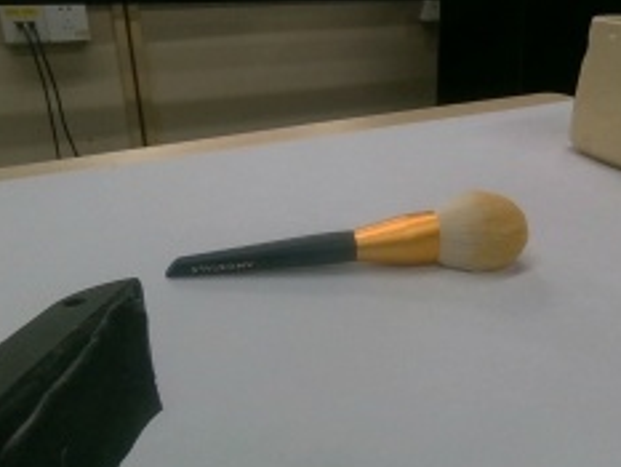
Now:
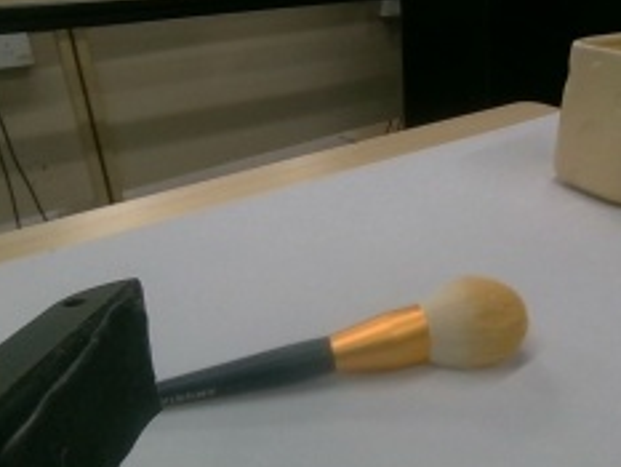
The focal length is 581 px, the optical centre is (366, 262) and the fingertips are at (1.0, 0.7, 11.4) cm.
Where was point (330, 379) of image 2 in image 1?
[350, 266]
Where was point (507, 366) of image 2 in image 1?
[508, 272]
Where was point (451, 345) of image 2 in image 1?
[458, 245]
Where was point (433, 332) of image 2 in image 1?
[442, 232]
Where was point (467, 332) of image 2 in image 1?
[473, 234]
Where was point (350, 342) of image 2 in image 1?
[371, 236]
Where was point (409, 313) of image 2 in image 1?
[424, 216]
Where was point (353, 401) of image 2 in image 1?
[368, 287]
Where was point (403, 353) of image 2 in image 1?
[416, 251]
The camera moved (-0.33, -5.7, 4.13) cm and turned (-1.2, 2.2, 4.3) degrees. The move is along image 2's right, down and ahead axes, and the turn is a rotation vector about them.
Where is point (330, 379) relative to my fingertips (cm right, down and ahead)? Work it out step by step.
In image 1: (350, 266)
Lens distortion: small
With the camera's turn undone = (350, 266) rotated by (1.2, -2.2, -4.3) degrees = (328, 256)
Parallax in y = 256 - 379 = -123 px
Pixels from centre = 256 - 262 = -6 px
Depth = (focal length · move down - pixels from centre · move ahead) / parallax = (581 · (-5.7) - (-6) · 4.13) / (-123) = (-3311.7 - (-24.78)) / (-123) = -3286.92 / (-123) = 26.7 cm
Right of the camera = (x - centre x) · depth / focal length = (330 - 366) · 26.7 / 581 = -1.7 cm
Down from the camera = (y - centre y) · depth / focal length = (379 - 262) · 26.7 / 581 = 5.4 cm
From the fingertips = (right, down, depth) - fingertips = (-1.7, 5.4, 26.7) - (1.0, 0.7, 11.4) = (-2.7, 4.7, 15.3) cm
Between the fingers? no
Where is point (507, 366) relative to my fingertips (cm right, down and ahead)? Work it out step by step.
In image 1: (508, 272)
Lens distortion: small
With the camera's turn undone = (508, 272) rotated by (1.2, -2.2, -4.3) degrees = (484, 250)
Parallax in y = 250 - 366 = -116 px
Pixels from centre = 250 - 262 = -12 px
Depth = (focal length · move down - pixels from centre · move ahead) / parallax = (581 · (-5.7) - (-12) · 4.13) / (-116) = (-3311.7 - (-49.56)) / (-116) = -3262.14 / (-116) = 28.1 cm
Right of the camera = (x - centre x) · depth / focal length = (507 - 366) · 28.1 / 581 = 6.8 cm
Down from the camera = (y - centre y) · depth / focal length = (366 - 262) · 28.1 / 581 = 5.0 cm
From the fingertips = (right, down, depth) - fingertips = (6.8, 5.0, 28.1) - (1.0, 0.7, 11.4) = (5.8, 4.3, 16.7) cm
Between the fingers? no
